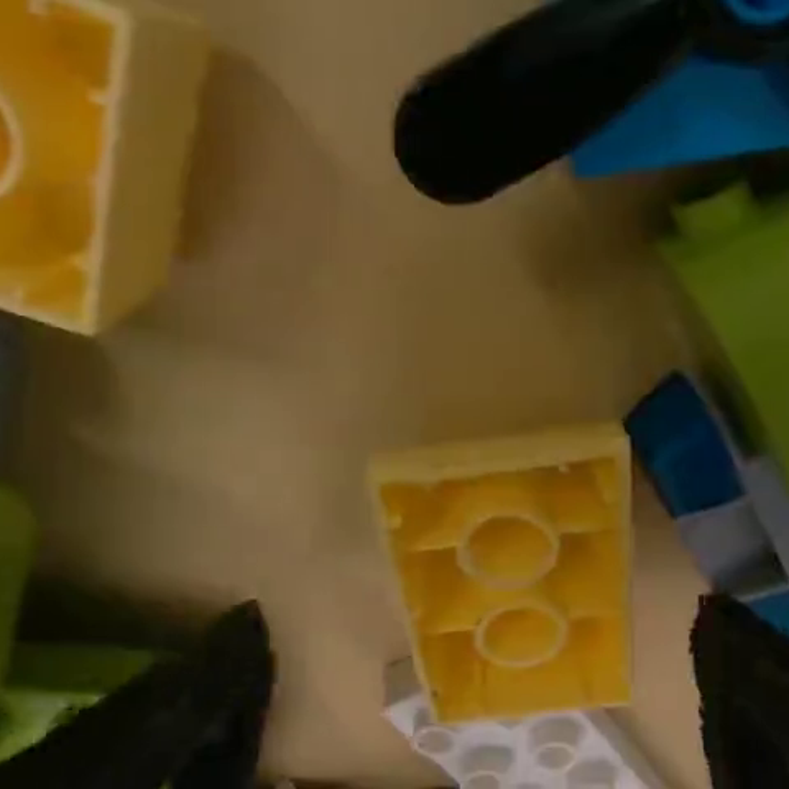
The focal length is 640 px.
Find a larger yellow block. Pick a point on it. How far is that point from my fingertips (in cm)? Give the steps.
Where the fingertips would meet: at (484, 633), depth ≈ 9.5 cm
Larger yellow block: at (505, 530), depth ≈ 9.3 cm
Ahead = object depth - fingertip depth = 9.3 - 9.5 = -0.2 cm
Right of the fingertips ≈ 0.3 cm
Down from the fingertips ≈ -1.6 cm
Total distance = √(ahead² + right² + down²) = √((-0.2)² + 0.3² + (-1.6)²) = 1.6 cm
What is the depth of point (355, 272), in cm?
9.2
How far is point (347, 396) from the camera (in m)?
0.102
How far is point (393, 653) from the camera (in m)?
0.129
